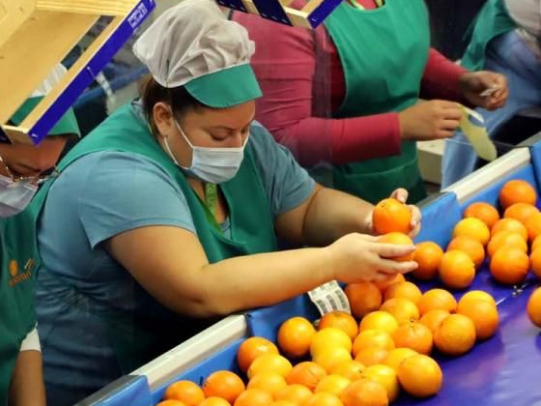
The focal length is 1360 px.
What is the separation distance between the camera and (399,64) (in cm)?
449

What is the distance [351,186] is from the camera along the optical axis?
15.0 feet

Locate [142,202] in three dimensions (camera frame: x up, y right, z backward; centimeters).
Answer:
(0, -31, -332)

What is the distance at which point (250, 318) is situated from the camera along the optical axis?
3.23 metres

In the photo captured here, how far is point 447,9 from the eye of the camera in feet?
19.8

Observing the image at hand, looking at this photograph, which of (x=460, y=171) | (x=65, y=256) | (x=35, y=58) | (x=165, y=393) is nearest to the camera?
(x=35, y=58)

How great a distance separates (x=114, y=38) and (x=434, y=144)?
4.82 metres

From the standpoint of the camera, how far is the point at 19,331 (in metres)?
3.35

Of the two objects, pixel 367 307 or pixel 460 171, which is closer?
pixel 367 307

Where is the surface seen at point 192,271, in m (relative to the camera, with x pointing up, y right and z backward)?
(-0.16, -0.19, -3.28)

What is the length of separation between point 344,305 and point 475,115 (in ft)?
4.51

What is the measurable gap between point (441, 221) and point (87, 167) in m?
0.99

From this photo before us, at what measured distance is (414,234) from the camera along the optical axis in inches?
139

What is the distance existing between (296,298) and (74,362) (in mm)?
746

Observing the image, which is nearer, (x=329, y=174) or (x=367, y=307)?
(x=367, y=307)

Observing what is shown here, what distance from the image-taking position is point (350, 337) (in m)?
3.21

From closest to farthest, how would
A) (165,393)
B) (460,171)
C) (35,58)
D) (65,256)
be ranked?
1. (35,58)
2. (165,393)
3. (65,256)
4. (460,171)

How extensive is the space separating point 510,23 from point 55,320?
2.27 metres

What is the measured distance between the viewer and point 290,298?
130 inches

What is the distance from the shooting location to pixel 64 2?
91.5 inches

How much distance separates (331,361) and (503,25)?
2.39 metres

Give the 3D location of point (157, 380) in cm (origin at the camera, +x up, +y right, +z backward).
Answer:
(-39, -25, -301)

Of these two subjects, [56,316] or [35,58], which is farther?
[56,316]
